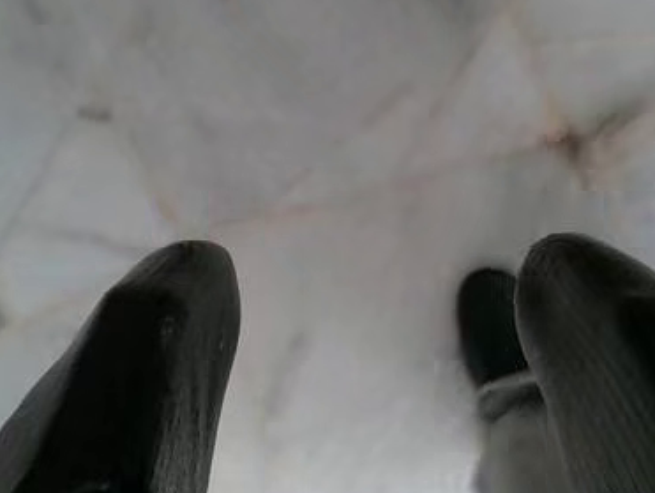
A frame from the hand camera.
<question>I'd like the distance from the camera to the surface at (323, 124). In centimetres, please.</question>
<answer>69.1 cm</answer>
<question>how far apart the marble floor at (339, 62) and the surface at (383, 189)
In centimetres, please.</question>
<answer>13.1 cm</answer>
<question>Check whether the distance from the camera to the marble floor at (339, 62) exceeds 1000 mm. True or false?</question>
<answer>False</answer>
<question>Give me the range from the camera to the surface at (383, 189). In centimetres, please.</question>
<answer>68.3 cm</answer>
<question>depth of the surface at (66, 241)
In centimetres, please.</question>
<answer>74.4 cm</answer>
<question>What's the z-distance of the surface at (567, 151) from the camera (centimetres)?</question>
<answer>66.4 cm</answer>
